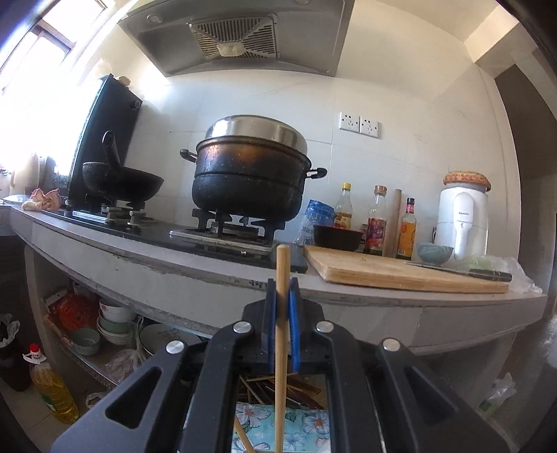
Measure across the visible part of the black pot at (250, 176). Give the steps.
True size ≈ 15.3 cm
Edge pixels: (245, 216), (257, 138)
Size in pixels = √((257 - 245)² + (216 - 138)²) = 79 px
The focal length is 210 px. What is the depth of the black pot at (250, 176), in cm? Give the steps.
Depth = focal length × true size / size in pixels = 210 × 15.3 / 79 = 40.7 cm
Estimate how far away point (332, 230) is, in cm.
54.7
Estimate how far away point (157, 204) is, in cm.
80.0
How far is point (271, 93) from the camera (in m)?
0.760
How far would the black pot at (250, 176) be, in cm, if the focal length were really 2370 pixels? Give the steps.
Depth = focal length × true size / size in pixels = 2370 × 15.3 / 79 = 459.0 cm
